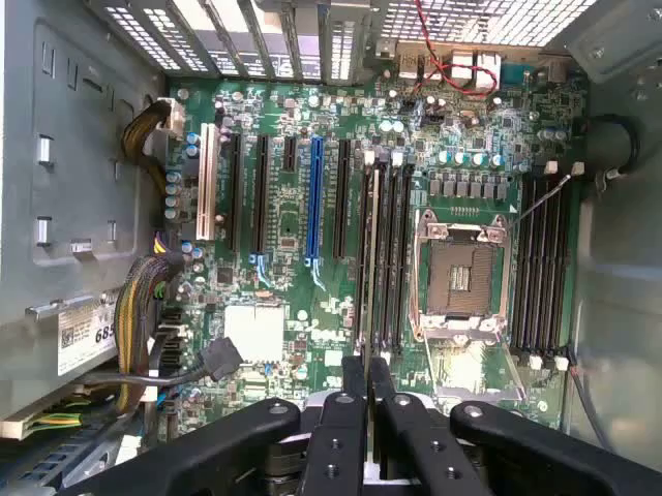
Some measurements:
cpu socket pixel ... column 460, row 274
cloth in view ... NO
